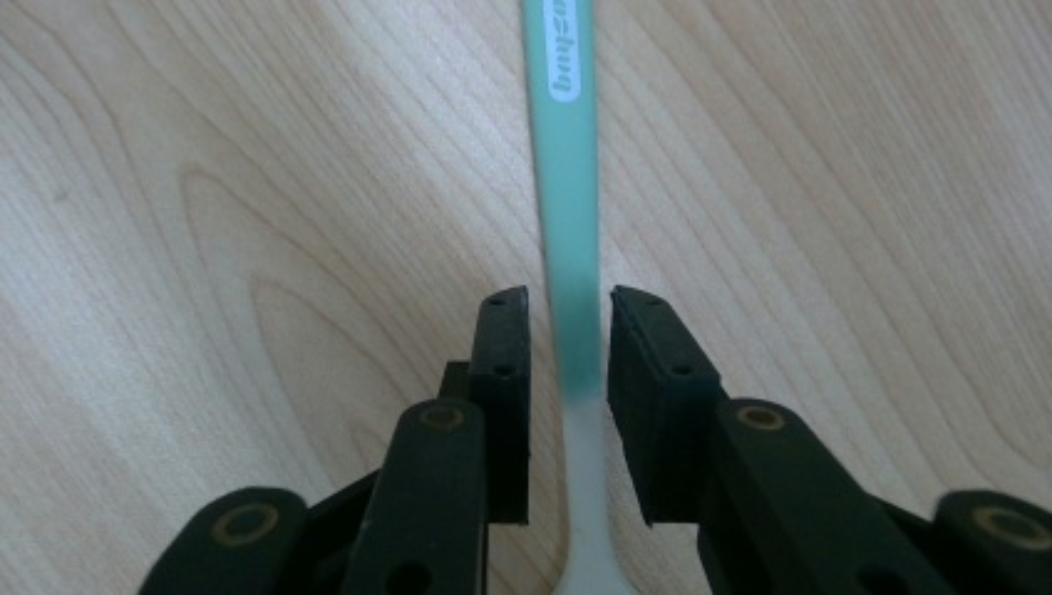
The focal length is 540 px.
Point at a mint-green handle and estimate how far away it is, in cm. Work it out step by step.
Position in the image: (564, 117)
Edge pixels: (543, 201), (597, 199)
Size in the image = √((597 − 543)² + (201 − 199)²) = 54 px
Real size ≈ 1.2 cm
Distance = focal length × real size / size in the image = 540 × 1.2 / 54 = 12.0 cm
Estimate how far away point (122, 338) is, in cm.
11.9
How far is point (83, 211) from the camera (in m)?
0.118
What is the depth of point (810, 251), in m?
0.129
